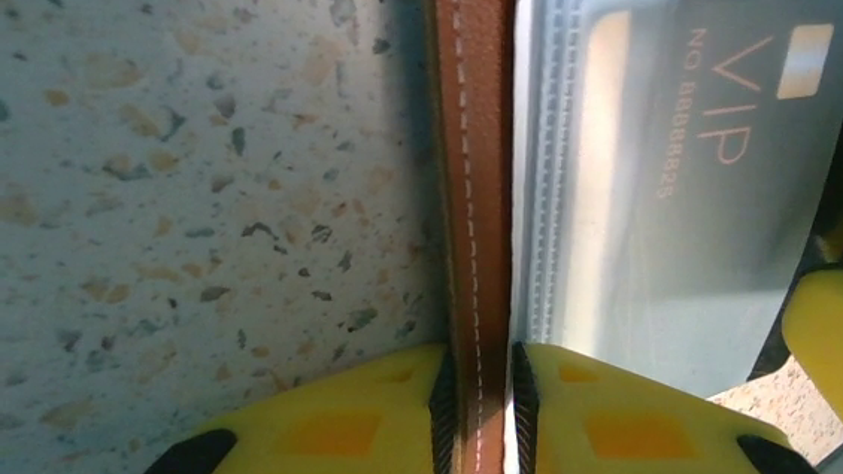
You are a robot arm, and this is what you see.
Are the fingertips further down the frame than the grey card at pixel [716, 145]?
Yes.
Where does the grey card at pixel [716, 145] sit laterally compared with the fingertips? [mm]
35 millimeters to the right.
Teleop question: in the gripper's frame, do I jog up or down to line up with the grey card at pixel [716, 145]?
Up.
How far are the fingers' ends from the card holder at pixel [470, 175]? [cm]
About 3.7 centimeters.
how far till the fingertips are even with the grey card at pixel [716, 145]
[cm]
About 1.2 centimeters.
